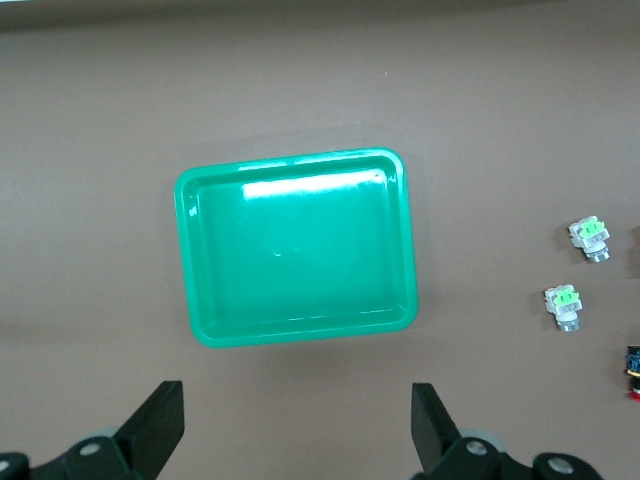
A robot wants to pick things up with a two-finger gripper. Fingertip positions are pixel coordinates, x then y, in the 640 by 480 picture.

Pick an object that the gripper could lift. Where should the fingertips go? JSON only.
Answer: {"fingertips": [[574, 262], [598, 214]]}

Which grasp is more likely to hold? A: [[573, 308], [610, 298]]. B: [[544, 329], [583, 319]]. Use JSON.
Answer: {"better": "B", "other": "finger_hits_object"}

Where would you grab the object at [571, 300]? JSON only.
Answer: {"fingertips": [[562, 274], [580, 326]]}

